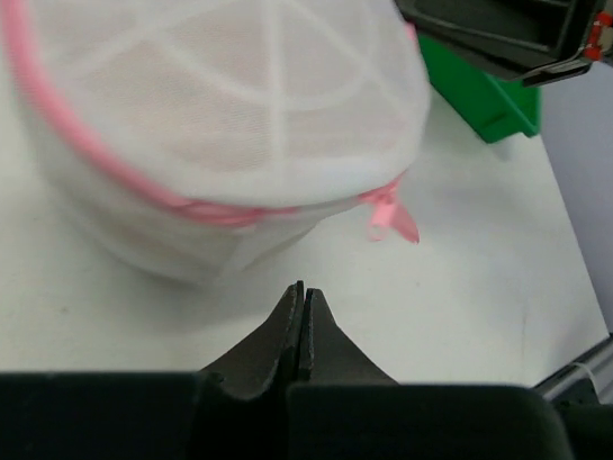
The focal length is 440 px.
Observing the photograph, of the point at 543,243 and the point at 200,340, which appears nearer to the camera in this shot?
the point at 200,340

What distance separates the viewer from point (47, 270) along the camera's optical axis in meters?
0.23

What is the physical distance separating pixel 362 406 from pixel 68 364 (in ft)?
0.78

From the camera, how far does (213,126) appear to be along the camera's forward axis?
0.480ft

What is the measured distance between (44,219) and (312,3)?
0.18 meters

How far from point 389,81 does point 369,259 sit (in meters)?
0.20

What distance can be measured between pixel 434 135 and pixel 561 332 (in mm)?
303

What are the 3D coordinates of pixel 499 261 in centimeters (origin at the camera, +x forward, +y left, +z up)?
(50.2, -22.6, -3.7)

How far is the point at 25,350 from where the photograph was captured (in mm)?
217

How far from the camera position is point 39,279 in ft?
0.75

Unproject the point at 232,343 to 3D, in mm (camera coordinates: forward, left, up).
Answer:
(280, 47, -72)

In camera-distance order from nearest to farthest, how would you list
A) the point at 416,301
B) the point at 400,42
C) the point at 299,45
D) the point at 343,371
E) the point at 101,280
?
1. the point at 343,371
2. the point at 299,45
3. the point at 400,42
4. the point at 101,280
5. the point at 416,301

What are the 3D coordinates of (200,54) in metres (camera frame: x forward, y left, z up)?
(0.153, 0.036, 0.060)

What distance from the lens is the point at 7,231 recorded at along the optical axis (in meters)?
0.23

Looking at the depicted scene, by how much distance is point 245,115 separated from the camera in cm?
15.3

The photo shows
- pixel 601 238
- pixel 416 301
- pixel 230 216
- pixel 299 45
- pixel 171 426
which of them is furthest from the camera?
pixel 601 238

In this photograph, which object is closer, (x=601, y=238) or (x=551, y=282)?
(x=551, y=282)

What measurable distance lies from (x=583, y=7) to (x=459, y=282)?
293 mm

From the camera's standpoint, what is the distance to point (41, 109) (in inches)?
5.06

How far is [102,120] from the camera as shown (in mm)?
132

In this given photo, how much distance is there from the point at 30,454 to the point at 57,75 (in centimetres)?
12.7

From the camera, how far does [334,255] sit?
0.35 meters

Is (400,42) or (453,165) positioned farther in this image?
(453,165)
